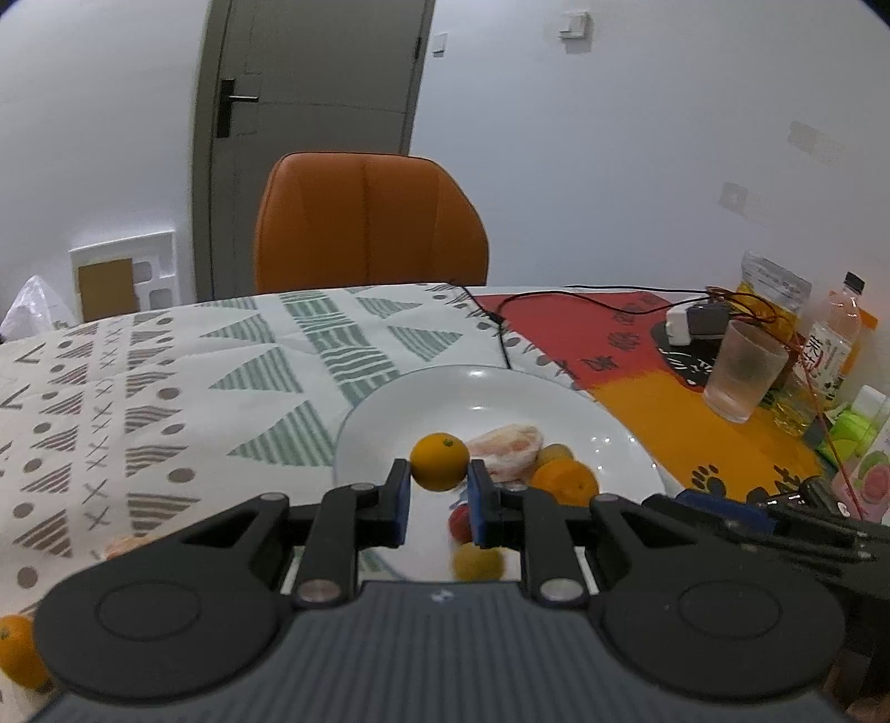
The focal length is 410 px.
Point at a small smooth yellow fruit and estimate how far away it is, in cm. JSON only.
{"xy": [440, 457], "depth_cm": 13.7}
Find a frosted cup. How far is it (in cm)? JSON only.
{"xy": [749, 362], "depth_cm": 36.4}
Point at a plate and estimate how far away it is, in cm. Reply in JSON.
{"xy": [465, 402], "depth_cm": 30.4}
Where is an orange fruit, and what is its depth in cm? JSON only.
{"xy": [570, 480], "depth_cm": 22.8}
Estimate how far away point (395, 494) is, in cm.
11.0
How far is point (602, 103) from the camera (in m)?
0.788
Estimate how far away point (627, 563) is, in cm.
6.5
